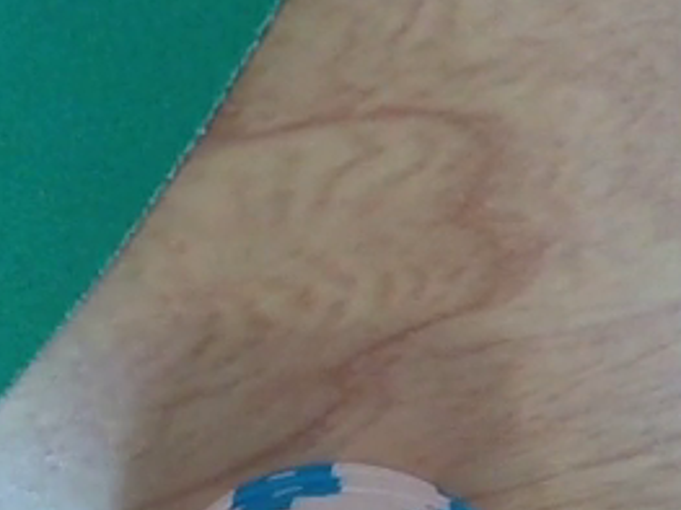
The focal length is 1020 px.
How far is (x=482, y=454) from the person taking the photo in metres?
0.098

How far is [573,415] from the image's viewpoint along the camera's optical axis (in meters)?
0.097

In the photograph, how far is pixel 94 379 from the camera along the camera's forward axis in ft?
0.322

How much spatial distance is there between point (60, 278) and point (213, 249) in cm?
1.4

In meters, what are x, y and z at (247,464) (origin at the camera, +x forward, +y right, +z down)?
(0.099, -0.009, 0.021)

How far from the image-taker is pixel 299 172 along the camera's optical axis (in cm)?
9.3

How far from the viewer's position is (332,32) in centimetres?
9.0

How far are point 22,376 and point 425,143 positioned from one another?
1.77 inches

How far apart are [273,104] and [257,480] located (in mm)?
36

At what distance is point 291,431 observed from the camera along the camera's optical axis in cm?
9.8

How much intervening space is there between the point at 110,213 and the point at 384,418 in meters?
0.032

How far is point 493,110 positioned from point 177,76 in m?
0.028

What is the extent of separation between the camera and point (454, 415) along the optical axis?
9.8 cm

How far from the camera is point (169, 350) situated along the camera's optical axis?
97 mm

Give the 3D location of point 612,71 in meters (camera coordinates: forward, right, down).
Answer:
(0.090, 0.024, -0.016)

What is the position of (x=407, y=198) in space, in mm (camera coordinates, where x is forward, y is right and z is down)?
(93, 6, -5)

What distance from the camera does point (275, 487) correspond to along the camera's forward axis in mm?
92
